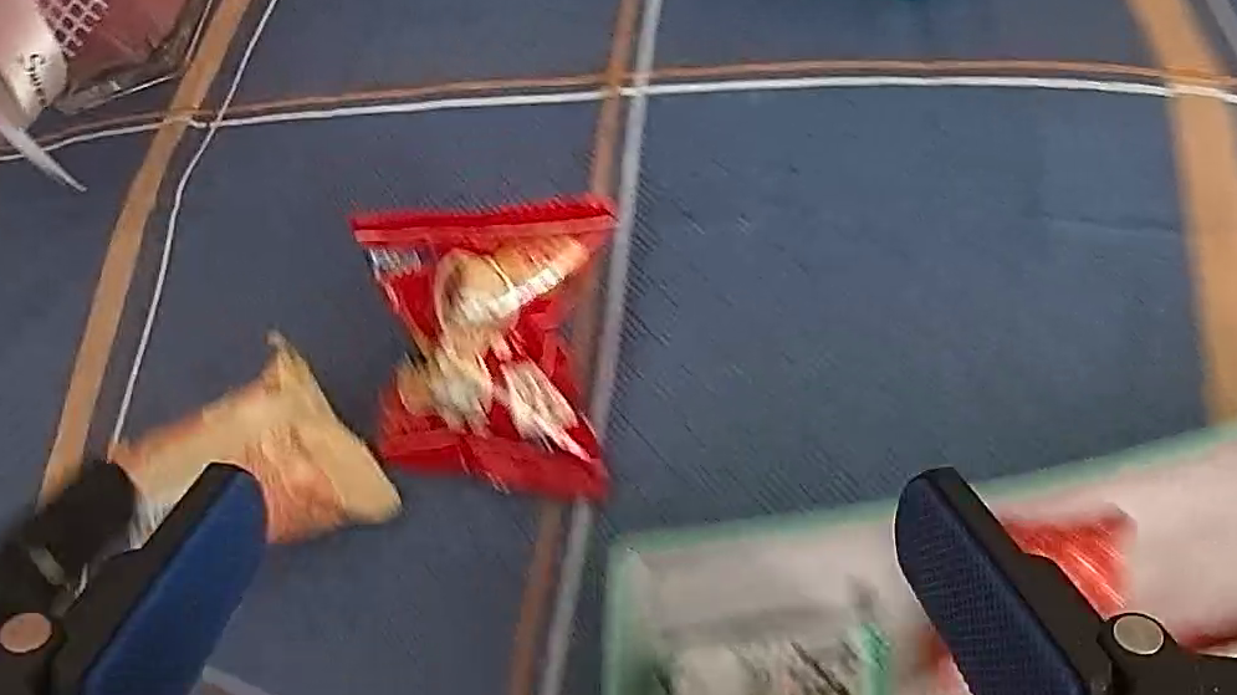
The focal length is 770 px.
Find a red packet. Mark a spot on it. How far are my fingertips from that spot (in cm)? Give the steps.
Where the fingertips would meet: pixel (578, 453), depth ≈ 12.9 cm
Red packet: pixel (481, 287), depth ≈ 19.3 cm
Forward = object depth - fingertip depth = 19.3 - 12.9 = 6.4 cm
Right of the fingertips ≈ -2.4 cm
Down from the fingertips ≈ -2.5 cm
Straight-line distance = sqrt(forward^2 + right^2 + down^2) = sqrt(6.4^2 + (-2.4)^2 + (-2.5)^2) = 7.3 cm
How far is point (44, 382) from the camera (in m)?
0.291
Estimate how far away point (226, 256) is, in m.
0.285
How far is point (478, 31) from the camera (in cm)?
29.8
